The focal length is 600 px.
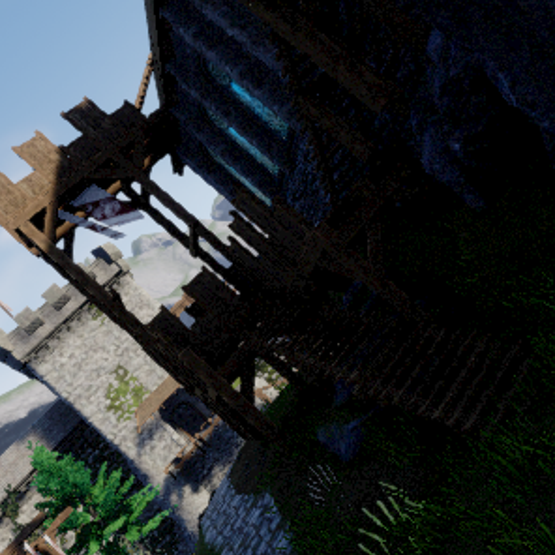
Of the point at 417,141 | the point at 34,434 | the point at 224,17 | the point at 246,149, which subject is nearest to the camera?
the point at 417,141

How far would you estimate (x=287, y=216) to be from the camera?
13.1 meters

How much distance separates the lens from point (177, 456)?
53.3 m

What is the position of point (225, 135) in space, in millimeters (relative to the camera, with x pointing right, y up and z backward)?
(-1924, 5617, -23527)

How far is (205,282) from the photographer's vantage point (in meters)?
22.7

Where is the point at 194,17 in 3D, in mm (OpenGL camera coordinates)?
(-2582, 8103, -18275)

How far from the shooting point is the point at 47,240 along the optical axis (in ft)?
74.4

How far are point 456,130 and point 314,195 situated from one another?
1062 cm

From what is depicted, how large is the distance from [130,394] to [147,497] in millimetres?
18881

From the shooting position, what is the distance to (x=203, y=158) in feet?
88.8

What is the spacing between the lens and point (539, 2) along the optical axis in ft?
12.6

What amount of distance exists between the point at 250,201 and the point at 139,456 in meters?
43.5

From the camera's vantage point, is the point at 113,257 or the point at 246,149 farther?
the point at 113,257

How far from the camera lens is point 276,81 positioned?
17.7m

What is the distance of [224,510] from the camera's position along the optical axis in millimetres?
20741

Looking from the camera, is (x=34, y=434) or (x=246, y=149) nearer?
(x=246, y=149)

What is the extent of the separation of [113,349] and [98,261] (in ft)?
25.2

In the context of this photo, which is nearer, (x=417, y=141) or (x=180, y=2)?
(x=417, y=141)

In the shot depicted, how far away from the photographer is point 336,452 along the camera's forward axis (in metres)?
14.4

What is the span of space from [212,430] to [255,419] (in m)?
39.4

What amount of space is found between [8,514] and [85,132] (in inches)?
1586

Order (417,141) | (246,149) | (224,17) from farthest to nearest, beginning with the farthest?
(246,149) → (224,17) → (417,141)

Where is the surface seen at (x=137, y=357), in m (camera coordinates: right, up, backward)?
(-10.98, -5.87, -55.83)
